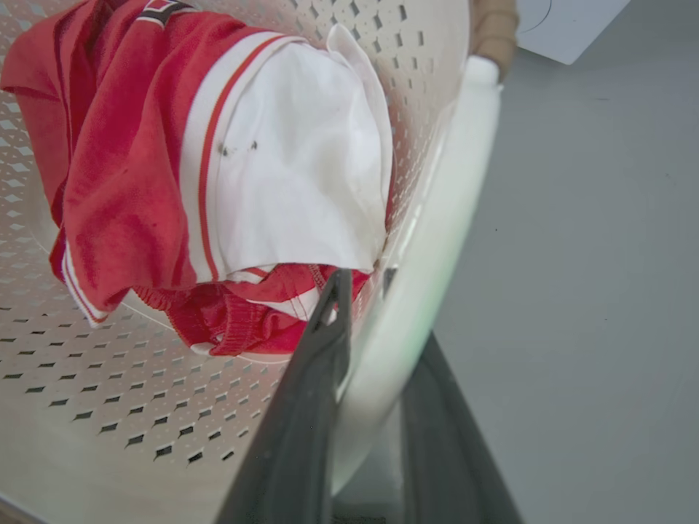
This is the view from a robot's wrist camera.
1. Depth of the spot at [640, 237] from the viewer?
~336 mm
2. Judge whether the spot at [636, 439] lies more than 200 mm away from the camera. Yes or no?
yes
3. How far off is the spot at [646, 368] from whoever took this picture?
~339 mm
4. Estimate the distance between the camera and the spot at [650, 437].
~329 mm
